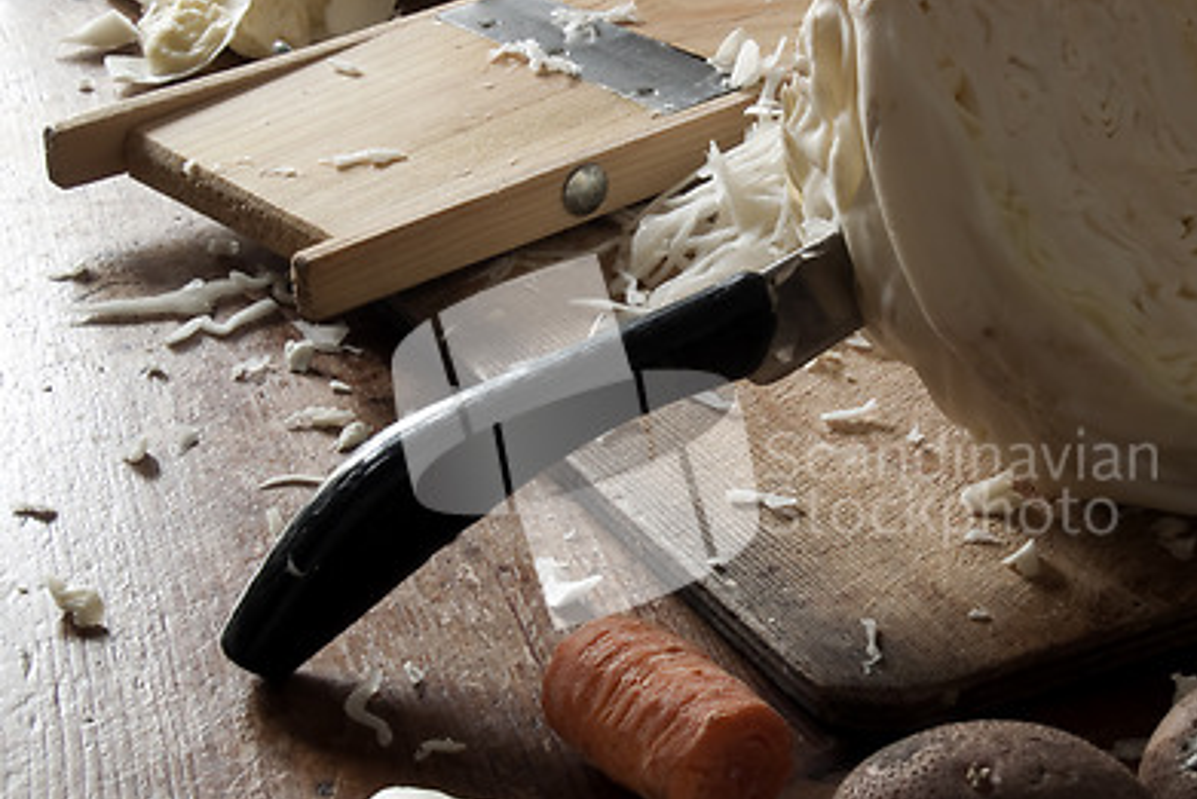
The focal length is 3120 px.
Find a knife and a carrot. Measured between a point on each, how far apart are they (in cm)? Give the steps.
Knife: at (534, 433), depth ≈ 71.8 cm
Carrot: at (665, 723), depth ≈ 68.1 cm
Gap across the image ≈ 7.1 cm
Depth gap = 71.8 − 68.1 = 3.7 cm
Distance = √(gap across the image² + depth gap²) = √(7.1² + 3.7²) = 8.0 cm
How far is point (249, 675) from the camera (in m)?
0.729
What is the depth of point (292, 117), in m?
0.946
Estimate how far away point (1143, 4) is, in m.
0.733
